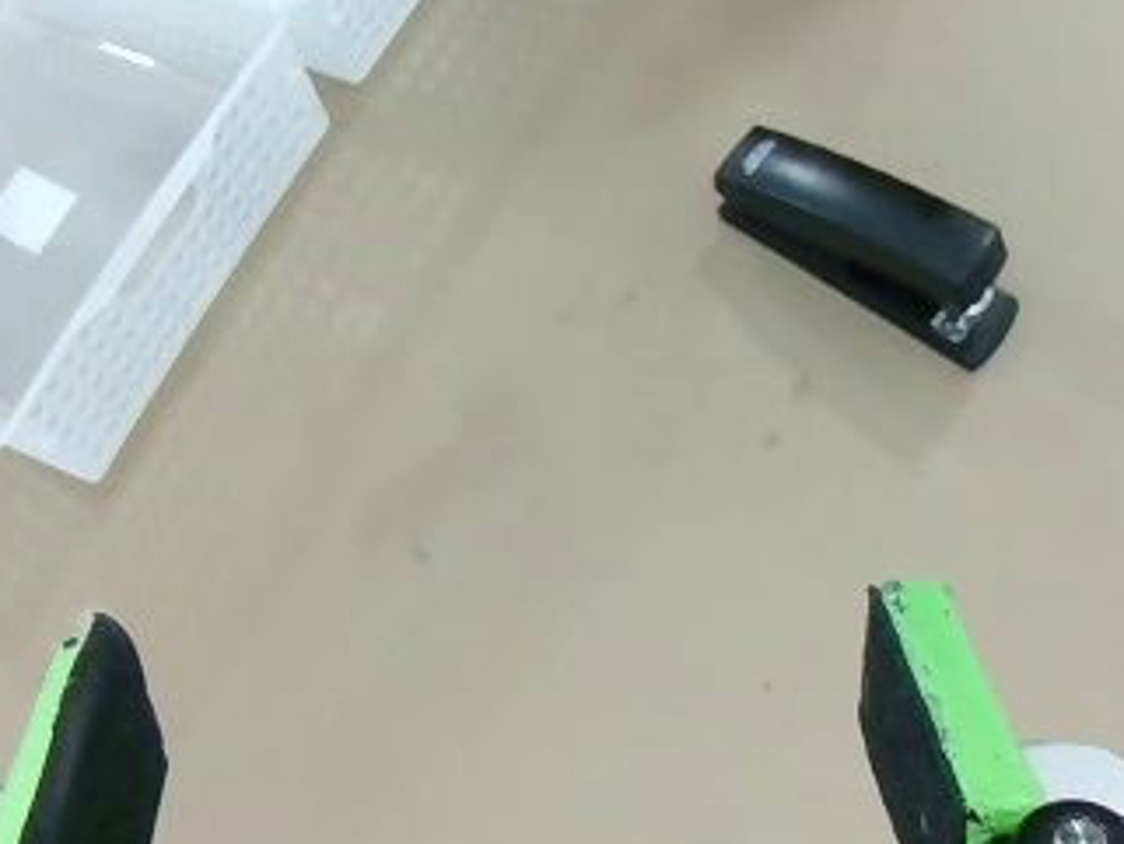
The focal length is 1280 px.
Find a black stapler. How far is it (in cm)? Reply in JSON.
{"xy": [891, 246], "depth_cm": 42.0}
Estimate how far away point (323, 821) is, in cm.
42.4
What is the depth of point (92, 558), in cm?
48.8
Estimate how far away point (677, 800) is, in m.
0.405
